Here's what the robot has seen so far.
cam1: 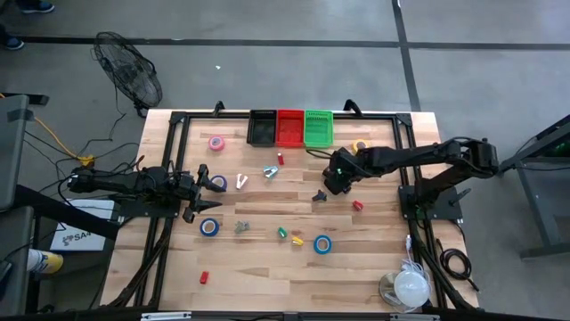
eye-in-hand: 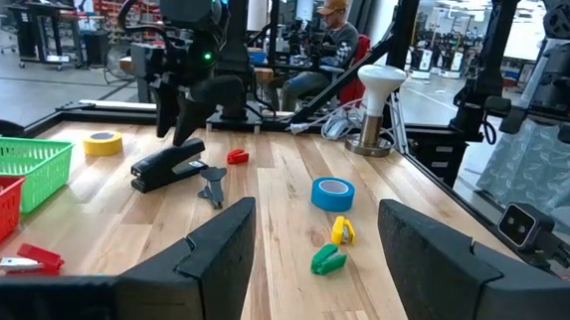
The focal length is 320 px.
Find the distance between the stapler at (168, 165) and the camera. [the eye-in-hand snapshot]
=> 471 millimeters
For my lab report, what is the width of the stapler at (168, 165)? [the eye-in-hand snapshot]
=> 50 millimeters
